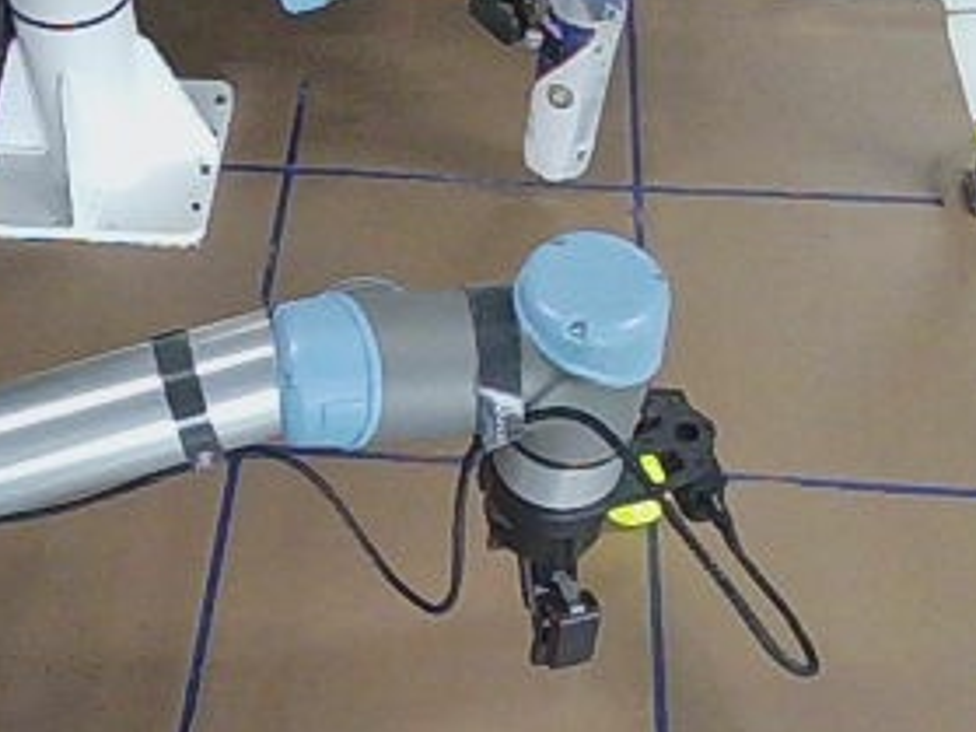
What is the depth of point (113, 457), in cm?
73.8
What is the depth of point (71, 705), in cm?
109.6
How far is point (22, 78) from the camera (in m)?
1.39
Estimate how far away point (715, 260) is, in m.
1.40
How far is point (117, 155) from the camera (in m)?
1.42
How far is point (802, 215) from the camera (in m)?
1.44
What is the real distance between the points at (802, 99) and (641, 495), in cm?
101.3
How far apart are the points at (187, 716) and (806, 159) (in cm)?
95.6
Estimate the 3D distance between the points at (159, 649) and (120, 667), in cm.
3.6
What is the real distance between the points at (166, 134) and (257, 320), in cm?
77.9
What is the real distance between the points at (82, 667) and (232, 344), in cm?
48.0
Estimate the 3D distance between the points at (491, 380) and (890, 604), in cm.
68.3
